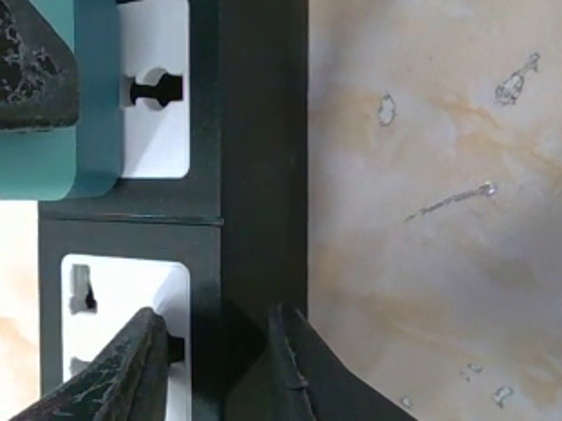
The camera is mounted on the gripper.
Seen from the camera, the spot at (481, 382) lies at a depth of 0.148 metres.
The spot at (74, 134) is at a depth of 0.140 metres.
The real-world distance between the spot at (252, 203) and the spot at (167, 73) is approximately 0.029 metres.
